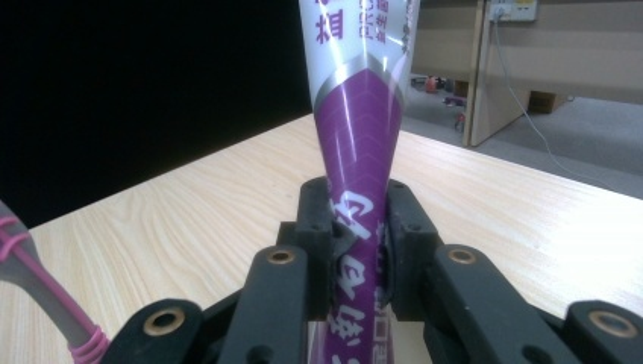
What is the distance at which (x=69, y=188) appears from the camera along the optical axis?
0.426 m

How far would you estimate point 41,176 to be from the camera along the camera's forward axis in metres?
0.407

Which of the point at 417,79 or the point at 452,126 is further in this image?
the point at 417,79

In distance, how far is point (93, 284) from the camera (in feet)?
0.949

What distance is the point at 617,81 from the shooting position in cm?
112.7

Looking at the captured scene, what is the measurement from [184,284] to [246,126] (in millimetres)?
321

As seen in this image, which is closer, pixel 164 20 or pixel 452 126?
pixel 164 20

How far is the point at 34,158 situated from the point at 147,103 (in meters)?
0.146

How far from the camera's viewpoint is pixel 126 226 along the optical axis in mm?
357

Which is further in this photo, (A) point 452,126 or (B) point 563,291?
(A) point 452,126

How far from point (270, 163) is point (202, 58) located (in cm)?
18.5

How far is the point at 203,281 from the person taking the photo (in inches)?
10.85

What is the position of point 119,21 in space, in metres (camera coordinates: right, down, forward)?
(-0.247, -0.195, 0.399)

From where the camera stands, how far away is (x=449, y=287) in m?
0.062

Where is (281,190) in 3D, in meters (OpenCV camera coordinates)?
(-0.046, 0.010, 0.381)

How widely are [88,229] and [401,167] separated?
14.11 inches

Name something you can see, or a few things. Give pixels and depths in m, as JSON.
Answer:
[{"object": "tube", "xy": [363, 137], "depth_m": 0.083}]

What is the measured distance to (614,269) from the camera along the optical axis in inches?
9.29
